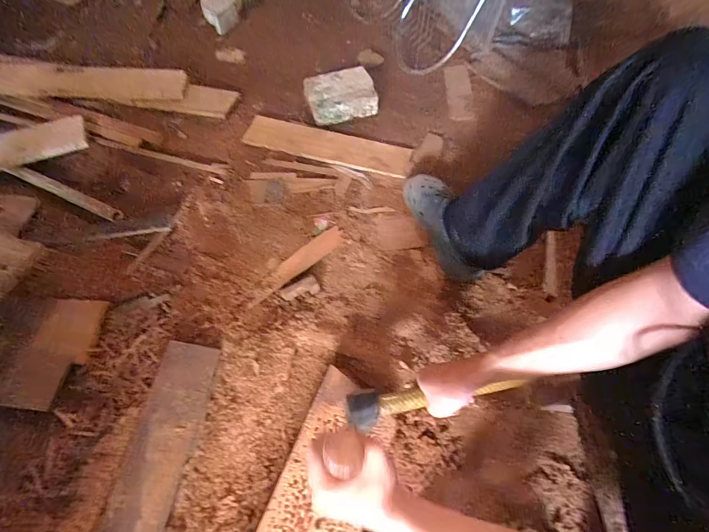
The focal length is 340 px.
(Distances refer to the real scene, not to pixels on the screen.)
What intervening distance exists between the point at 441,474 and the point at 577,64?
132.3cm

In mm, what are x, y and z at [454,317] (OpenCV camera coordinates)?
(196, 101, 672)

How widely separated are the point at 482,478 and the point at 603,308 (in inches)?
13.65

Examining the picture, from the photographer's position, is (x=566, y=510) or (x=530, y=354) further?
(x=566, y=510)

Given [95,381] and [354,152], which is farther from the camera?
[354,152]

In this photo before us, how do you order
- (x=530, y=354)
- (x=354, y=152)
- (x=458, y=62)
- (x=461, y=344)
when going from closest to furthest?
(x=530, y=354) → (x=461, y=344) → (x=354, y=152) → (x=458, y=62)

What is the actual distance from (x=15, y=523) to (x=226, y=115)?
0.851 metres

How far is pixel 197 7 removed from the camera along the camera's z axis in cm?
112.0

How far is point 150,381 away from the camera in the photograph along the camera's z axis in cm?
55.3

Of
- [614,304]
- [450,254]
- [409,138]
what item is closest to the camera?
[614,304]

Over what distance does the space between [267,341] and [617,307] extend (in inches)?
19.38

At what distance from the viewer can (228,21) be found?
1.129m

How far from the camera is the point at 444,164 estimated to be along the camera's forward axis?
0.859 meters

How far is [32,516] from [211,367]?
28.0 centimetres

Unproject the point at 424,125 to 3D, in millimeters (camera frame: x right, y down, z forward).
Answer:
(190, -382, 932)

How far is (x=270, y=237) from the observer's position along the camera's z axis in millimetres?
737

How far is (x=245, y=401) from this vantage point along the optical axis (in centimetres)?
53.1

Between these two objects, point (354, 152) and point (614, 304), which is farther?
point (354, 152)

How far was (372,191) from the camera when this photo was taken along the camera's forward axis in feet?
2.596

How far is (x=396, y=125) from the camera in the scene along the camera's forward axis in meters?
0.925

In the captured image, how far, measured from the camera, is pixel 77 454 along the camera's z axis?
0.500 meters

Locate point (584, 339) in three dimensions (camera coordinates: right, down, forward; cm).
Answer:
(24.0, 7.6, 35.8)

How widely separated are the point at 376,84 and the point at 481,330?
34.21 inches
